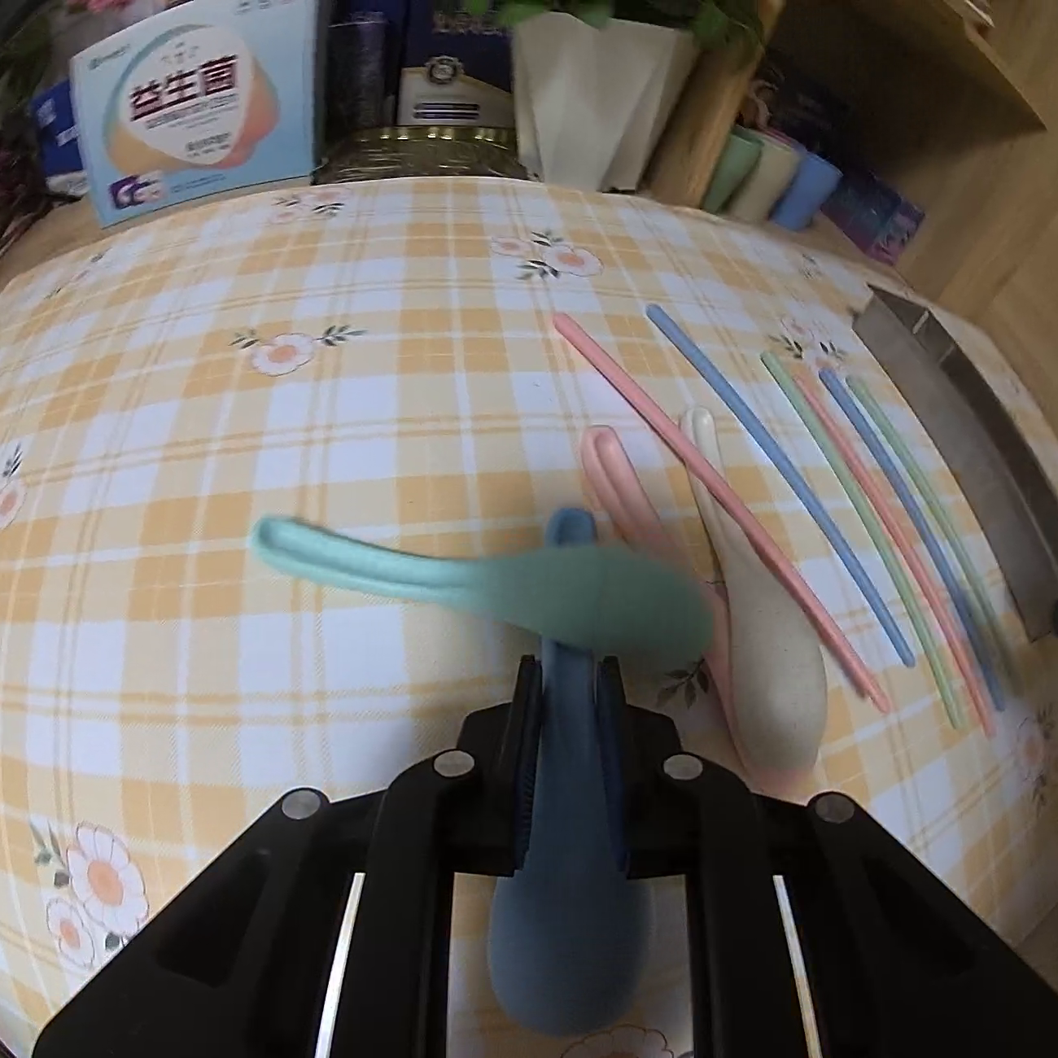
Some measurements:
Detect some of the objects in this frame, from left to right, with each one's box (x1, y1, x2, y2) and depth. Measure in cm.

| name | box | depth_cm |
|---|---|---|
| pink spoon | [579, 426, 741, 754] | 19.4 |
| blue chopstick | [646, 304, 916, 667] | 24.6 |
| beige spoon | [681, 406, 827, 796] | 13.6 |
| green chopstick | [761, 351, 964, 729] | 17.4 |
| blue cup | [770, 152, 842, 231] | 40.8 |
| pink chopstick | [793, 372, 995, 735] | 21.7 |
| blue chopstick | [819, 368, 1007, 711] | 24.4 |
| dark blue box | [821, 169, 925, 265] | 49.6 |
| green chopstick | [847, 374, 1019, 689] | 21.2 |

